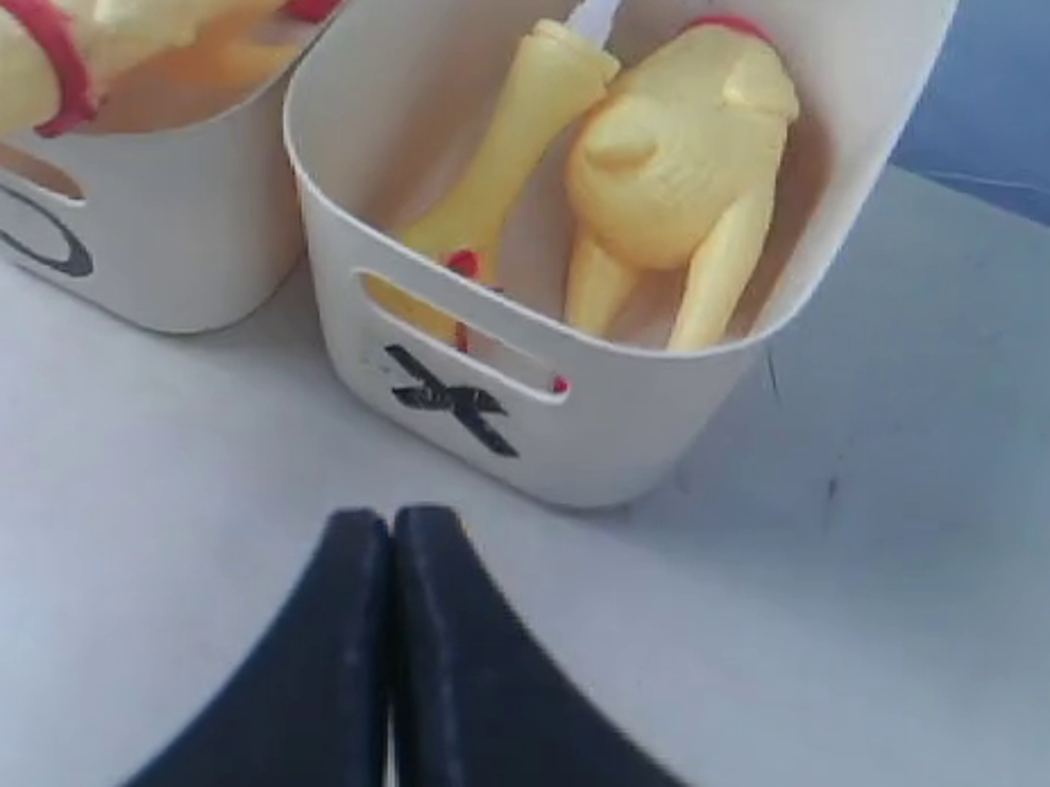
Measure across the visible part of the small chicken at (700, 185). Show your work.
Physical span ~ 8.0 cm
Opposite edges: (570, 152), (771, 204)
Span in pixels = sqrt((771 - 570)**2 + (204 - 152)**2) = 208 px
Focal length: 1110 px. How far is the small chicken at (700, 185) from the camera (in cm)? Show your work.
Depth = focal length * physical span / span in pixels = 1110 * 8.0 / 208 = 42.7 cm
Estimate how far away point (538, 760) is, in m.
0.071
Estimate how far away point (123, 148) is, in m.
0.356
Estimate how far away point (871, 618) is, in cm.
41.7
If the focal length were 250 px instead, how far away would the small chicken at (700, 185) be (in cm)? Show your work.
Depth = focal length * physical span / span in pixels = 250 * 8.0 / 208 = 9.6 cm
